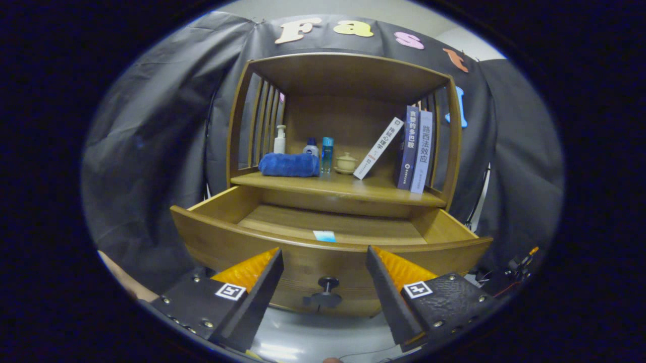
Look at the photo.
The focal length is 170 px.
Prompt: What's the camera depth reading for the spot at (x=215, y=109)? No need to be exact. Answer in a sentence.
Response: The spot at (x=215, y=109) lies at roughly 0.58 m from the camera.

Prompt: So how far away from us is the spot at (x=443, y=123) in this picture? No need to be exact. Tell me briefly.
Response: The depth of the spot at (x=443, y=123) is 0.60 m.

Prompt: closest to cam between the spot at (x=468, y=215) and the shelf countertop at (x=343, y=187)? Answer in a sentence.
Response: When the spot at (x=468, y=215) and the shelf countertop at (x=343, y=187) are compared by distance to the camera, the closer is the shelf countertop at (x=343, y=187).

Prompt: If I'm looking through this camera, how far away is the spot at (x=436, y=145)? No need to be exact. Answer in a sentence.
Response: From where the picture was taken, the spot at (x=436, y=145) is about 0.38 m away.

